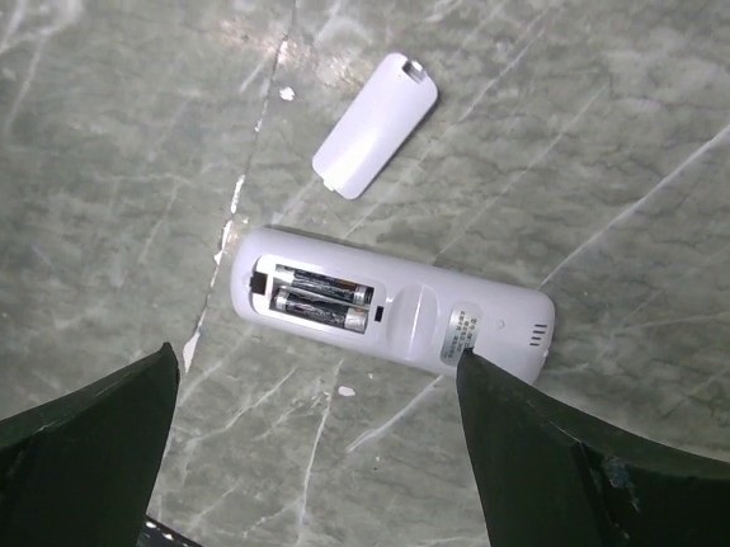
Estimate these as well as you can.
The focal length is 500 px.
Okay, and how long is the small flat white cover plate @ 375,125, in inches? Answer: 2.5 in
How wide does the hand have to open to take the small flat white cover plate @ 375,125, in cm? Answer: 2.7 cm
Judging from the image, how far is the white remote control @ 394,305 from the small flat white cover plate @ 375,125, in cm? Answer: 7.7 cm
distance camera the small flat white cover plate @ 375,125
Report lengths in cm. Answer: 21.1 cm
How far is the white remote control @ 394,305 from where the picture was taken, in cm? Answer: 21.1 cm
